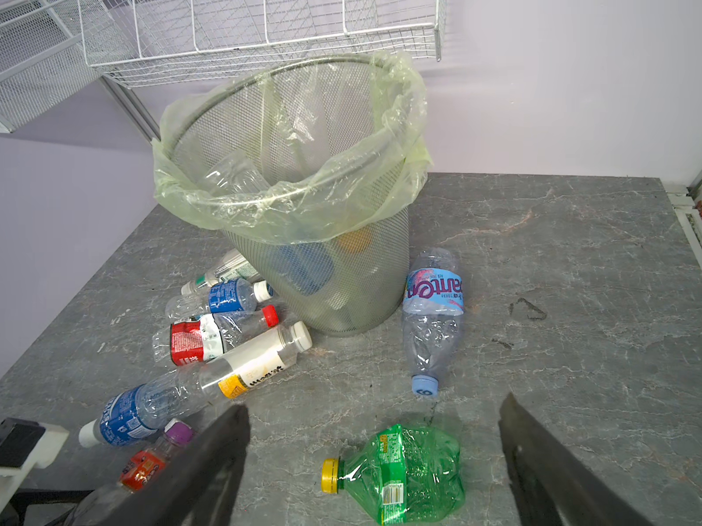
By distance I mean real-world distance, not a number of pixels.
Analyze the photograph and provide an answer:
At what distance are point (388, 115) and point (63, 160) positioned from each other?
77.2cm

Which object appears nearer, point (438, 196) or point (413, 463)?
point (413, 463)

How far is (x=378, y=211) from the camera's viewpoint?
26.8 centimetres

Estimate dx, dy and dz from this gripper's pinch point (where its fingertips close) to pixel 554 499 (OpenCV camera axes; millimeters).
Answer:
(39, 2, -32)

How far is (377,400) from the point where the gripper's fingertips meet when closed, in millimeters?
329

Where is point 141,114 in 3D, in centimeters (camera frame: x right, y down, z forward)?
(-52.0, -35.0, 77.4)

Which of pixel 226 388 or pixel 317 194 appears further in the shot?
pixel 226 388

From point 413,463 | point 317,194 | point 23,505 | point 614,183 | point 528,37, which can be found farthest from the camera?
point 614,183

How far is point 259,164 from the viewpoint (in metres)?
0.43

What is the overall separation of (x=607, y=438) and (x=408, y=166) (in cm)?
35.7

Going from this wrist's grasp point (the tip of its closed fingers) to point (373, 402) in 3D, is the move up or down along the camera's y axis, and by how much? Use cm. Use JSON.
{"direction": "down", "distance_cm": 12.6}

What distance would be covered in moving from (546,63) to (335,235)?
1.484ft

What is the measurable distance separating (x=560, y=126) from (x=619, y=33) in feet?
0.45

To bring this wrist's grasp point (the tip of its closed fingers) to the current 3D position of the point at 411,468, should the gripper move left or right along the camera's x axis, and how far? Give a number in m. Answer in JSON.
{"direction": "right", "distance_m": 0.059}

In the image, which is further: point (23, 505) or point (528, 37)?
point (528, 37)

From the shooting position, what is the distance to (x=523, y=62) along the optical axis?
44.2cm

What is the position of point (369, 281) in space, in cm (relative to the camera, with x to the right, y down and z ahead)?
(2.5, 2.1, 37.0)

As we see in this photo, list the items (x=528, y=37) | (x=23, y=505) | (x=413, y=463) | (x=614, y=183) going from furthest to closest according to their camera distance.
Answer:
(x=614, y=183)
(x=528, y=37)
(x=23, y=505)
(x=413, y=463)

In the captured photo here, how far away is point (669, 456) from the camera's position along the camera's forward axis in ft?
0.96

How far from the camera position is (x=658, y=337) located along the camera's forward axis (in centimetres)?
35.3

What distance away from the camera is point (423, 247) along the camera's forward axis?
0.52 metres

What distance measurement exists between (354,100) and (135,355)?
1.753 feet

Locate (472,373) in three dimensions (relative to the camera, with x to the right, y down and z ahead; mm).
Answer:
(163, 138, 387)

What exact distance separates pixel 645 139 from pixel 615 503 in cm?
65.5

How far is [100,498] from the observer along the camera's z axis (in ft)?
1.23

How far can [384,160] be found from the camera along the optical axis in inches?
9.31

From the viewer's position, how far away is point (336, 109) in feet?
1.35
